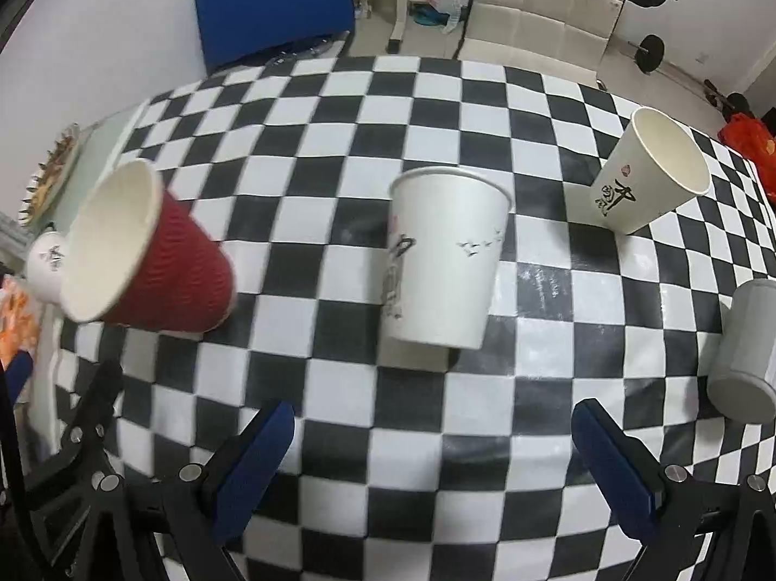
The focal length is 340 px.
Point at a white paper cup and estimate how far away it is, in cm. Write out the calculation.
Position in the image: (448, 215)
Edges: (431, 343), (455, 167)
Apparent size = √((455 - 431)² + (343 - 167)²) = 178 px
Actual size ≈ 9.0 cm
Depth = focal length · actual size / apparent size = 340 · 9.0 / 178 = 17.2 cm
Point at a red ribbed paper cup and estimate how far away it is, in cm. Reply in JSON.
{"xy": [155, 256], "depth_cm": 11.2}
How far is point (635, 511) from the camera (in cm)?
6.3
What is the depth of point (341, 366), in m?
0.205
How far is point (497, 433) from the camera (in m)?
0.201
